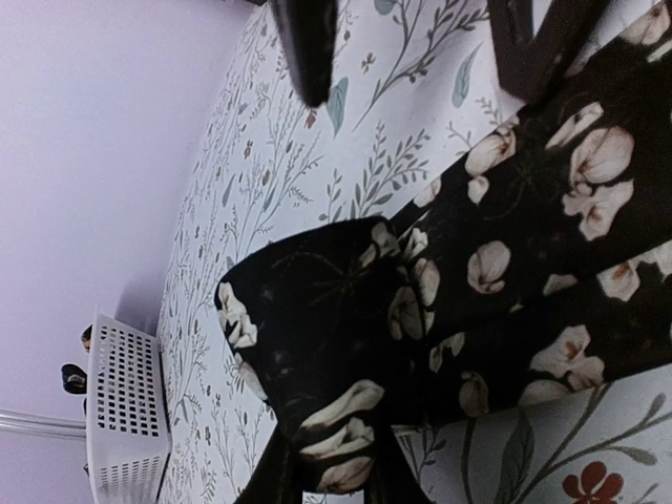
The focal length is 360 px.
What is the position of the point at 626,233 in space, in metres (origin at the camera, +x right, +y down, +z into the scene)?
(0.056, -0.002, 0.052)

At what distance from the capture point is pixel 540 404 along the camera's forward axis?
2.70 inches

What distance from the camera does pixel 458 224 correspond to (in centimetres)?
8.8

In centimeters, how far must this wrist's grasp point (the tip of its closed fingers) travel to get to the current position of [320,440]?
3.2

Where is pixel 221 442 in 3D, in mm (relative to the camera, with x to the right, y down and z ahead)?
(-82, 143, 227)

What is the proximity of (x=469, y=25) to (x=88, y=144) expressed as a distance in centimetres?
50.3

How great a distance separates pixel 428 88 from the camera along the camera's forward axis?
0.117 meters

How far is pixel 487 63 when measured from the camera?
0.317 ft

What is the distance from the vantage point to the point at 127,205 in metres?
0.473

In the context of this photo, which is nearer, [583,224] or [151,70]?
[583,224]

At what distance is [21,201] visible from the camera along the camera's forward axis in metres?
0.389

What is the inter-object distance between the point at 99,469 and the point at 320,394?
401 mm

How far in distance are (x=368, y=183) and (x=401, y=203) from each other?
2.2 centimetres

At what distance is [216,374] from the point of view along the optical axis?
250 mm

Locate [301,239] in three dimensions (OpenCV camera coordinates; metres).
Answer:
(-0.007, -0.002, 0.084)

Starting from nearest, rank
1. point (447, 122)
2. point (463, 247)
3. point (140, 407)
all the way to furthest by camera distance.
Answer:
1. point (463, 247)
2. point (447, 122)
3. point (140, 407)

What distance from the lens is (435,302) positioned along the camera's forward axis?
9.0 cm

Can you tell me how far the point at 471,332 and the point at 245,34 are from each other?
0.457 m

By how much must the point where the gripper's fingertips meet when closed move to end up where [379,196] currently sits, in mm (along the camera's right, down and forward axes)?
(17, -70, 38)

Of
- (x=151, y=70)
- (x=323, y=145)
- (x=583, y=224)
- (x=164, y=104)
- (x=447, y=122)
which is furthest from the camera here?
(x=164, y=104)

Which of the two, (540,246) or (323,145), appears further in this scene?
(323,145)

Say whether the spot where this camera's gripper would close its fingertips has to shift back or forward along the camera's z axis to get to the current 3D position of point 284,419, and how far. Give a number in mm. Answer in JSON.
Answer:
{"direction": "back", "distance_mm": 24}

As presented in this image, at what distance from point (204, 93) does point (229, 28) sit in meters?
0.102

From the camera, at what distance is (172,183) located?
1.615 ft

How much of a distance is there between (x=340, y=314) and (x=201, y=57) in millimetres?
491

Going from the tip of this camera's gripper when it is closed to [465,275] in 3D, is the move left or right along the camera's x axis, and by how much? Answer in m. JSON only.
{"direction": "right", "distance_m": 0.032}

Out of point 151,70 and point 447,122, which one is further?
point 151,70
